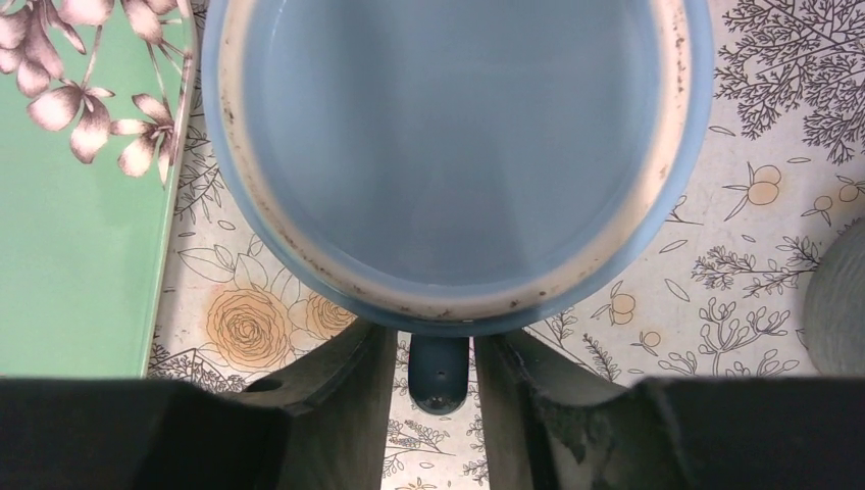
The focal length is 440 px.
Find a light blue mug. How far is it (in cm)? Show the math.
Position in the image: (458, 138)
Opposite edges: (239, 205), (673, 205)
Size in the image = 673 − 239 = 434 px
Actual size ≈ 9.1 cm
Distance = focal length × actual size / size in the image = 440 × 9.1 / 434 = 9.2 cm
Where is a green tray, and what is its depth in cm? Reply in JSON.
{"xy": [97, 55], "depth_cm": 16.7}
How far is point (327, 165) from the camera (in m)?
0.093
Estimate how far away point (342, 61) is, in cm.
9.0
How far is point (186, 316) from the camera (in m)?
0.197
